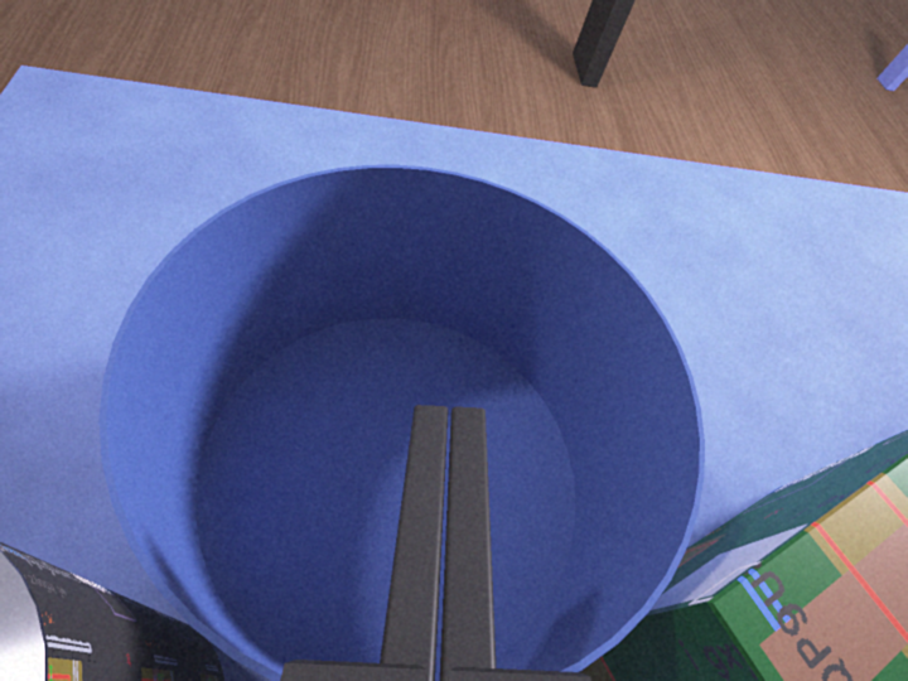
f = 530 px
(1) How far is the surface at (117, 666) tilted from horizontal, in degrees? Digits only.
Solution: 90
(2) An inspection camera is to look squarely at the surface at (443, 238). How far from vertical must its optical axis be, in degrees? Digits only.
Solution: 90
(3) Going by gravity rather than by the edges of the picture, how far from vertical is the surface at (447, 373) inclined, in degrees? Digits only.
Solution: 90
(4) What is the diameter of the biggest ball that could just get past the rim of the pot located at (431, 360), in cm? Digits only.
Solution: 15.1
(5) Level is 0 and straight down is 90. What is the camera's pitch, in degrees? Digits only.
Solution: 55
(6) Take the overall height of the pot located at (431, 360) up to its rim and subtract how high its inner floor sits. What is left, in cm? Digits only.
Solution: 8.7
